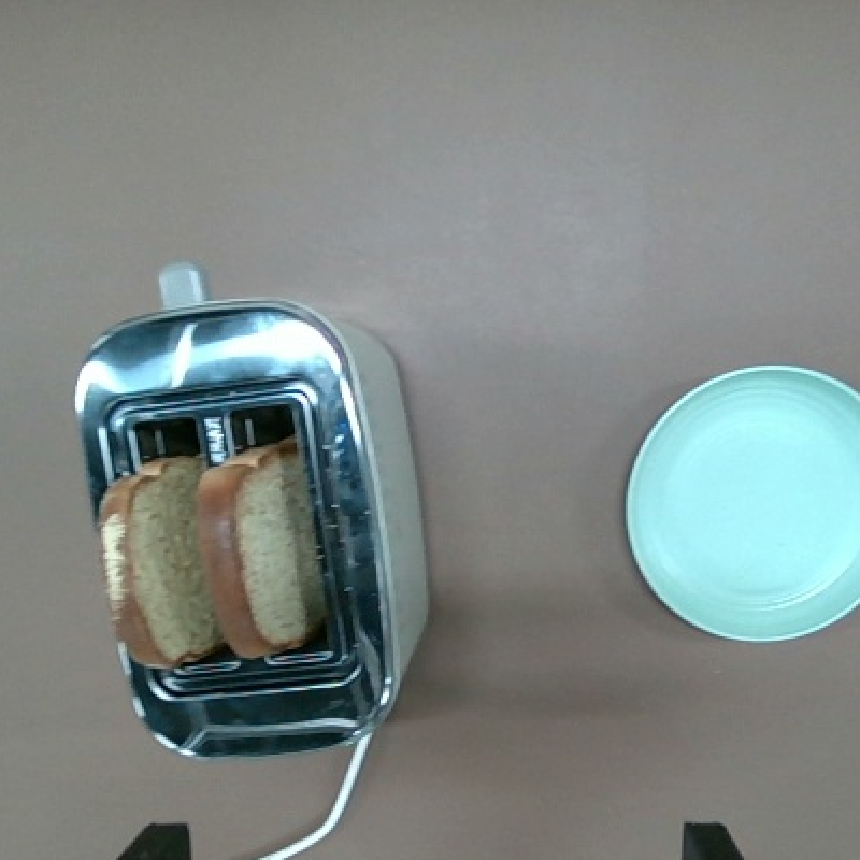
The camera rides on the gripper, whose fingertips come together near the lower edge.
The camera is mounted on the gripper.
How far is the toaster in front of your fingers, counting only the direction they point?
[A] 49.0 centimeters [B] 27.8 centimeters
Answer: B
How far is the bread slice at column 149, row 514 in front of your fingers, counting only the direction they point?
[A] 25.8 centimeters [B] 7.9 centimeters [C] 4.4 centimeters [D] 14.3 centimeters
Answer: A
Which way is the bread slice at column 149, row 514 from the gripper, left or right?
[A] left [B] right
Answer: A
Where is the toaster left-right relative to the gripper fingers, and how far?
[A] 13.8 centimeters to the right [B] 13.8 centimeters to the left
Answer: B
Which direction, up or down in its own view, must the hand go to point right at the bread slice at column 149, row 514?
[A] down [B] up
Answer: B
